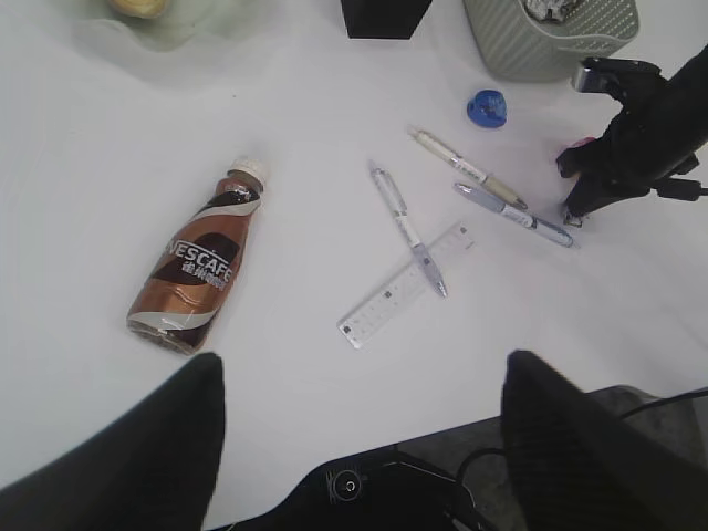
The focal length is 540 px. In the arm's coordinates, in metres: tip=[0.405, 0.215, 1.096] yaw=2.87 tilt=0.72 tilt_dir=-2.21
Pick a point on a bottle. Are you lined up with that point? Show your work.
Bottle: pixel (175, 309)
Spot straight below the gripper: (226, 406)
Gap right in the picture ~ -0.046 m
Gap up in the picture ~ 0.064 m
Picture right, in the arm's axes = (cos(yaw), sin(yaw)) = (cos(2.87), sin(2.87)) = (-0.963, 0.268)
Picture up, in the arm's axes = (-sin(yaw), cos(yaw)) = (-0.268, -0.963)
Move = gap right * picture right + gap up * picture up = -0.046 * (-0.963, 0.268) + 0.064 * (-0.268, -0.963) = (0.027, -0.074) m
New position = tip + move = (0.405, 0.215) + (0.027, -0.074) = (0.432, 0.141) m
Length of the move = sqrt(0.027**2 + (-0.074)**2) = 0.079 m
Lined up (within 0.02 m)? 0.079 >= 0.02, so no
